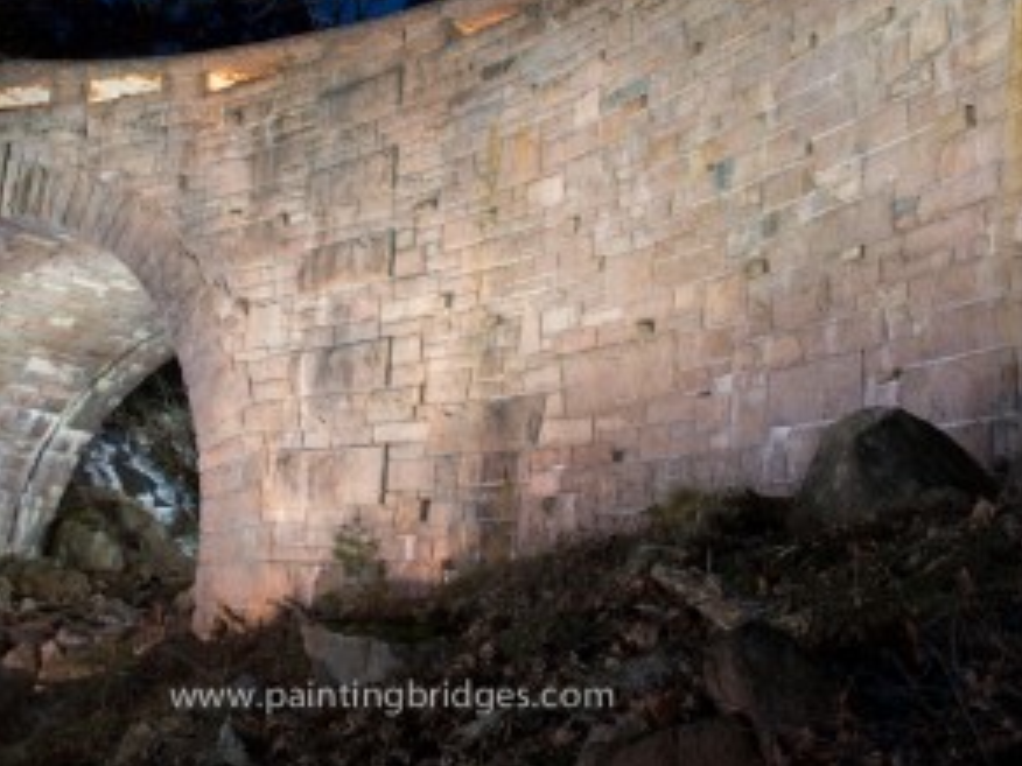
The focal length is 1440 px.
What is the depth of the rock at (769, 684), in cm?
354.7
